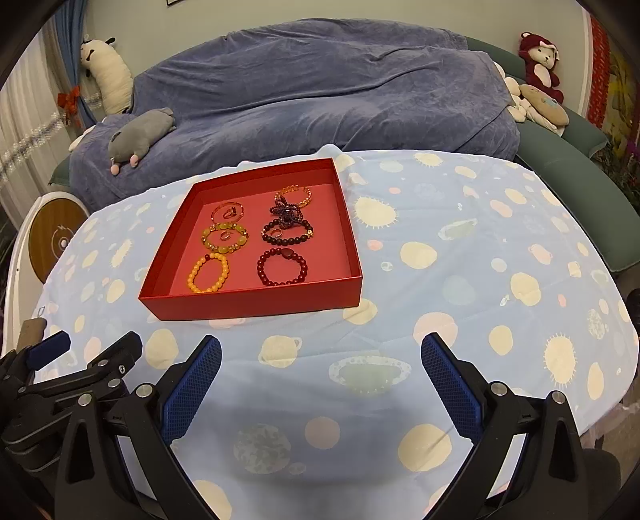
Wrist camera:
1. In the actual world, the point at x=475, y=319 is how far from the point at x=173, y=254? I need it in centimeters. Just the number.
38
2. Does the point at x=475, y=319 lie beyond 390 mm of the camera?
Nope.
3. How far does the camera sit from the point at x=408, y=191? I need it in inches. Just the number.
15
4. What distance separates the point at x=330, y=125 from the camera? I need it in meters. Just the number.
0.80
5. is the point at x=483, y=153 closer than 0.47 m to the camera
Nope.
